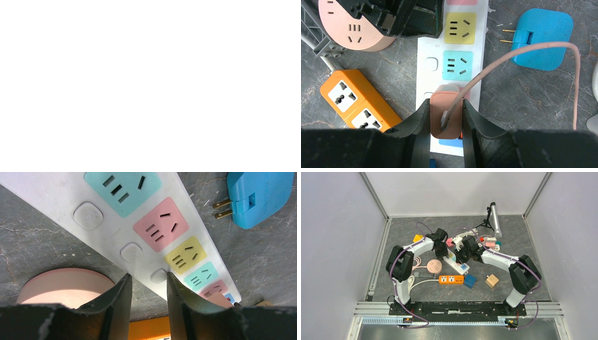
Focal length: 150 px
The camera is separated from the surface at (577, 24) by 178 millimeters.
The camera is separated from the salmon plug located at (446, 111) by 128 millimeters.
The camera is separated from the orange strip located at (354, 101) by 202 millimeters.
